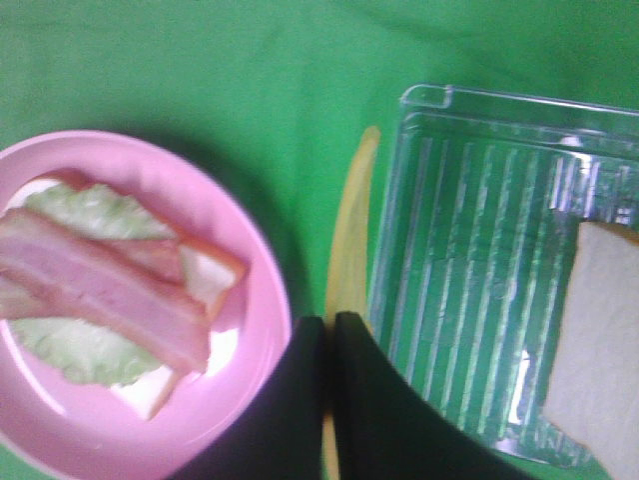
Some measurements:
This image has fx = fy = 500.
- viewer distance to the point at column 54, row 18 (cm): 28
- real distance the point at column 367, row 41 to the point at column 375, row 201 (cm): 9
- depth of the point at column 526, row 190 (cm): 27
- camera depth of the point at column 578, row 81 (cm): 26
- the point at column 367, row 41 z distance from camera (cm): 27
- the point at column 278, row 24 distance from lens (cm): 27
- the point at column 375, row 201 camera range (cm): 28
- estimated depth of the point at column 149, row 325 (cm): 27
